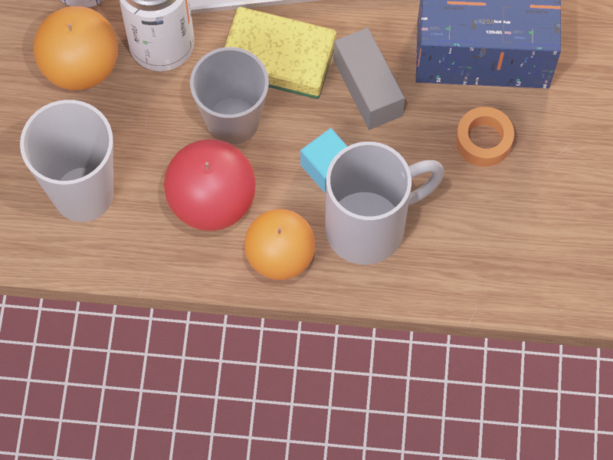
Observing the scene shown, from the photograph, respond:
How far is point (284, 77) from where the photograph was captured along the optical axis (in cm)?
149.8

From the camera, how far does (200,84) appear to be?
1.461 meters

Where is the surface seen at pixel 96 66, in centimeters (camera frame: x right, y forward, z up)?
(-18.5, 147.4, 14.4)

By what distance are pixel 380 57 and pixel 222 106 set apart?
5.89 inches

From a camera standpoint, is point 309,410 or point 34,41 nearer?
point 34,41

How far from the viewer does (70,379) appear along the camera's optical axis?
2290mm

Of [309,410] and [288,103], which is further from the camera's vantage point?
[309,410]

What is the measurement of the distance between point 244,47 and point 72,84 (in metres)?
0.158

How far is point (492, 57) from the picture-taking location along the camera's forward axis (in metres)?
1.470

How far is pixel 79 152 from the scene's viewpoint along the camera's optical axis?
4.806ft

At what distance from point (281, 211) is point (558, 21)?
29.6 cm

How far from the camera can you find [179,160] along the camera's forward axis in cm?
142.6

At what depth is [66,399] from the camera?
7.481 ft

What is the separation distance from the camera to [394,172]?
4.642ft

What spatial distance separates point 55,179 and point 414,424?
0.927 m

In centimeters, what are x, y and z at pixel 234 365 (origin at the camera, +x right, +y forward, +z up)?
(-10.0, 229.8, -18.6)

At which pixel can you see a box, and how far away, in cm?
[488, 42], 145.6 cm
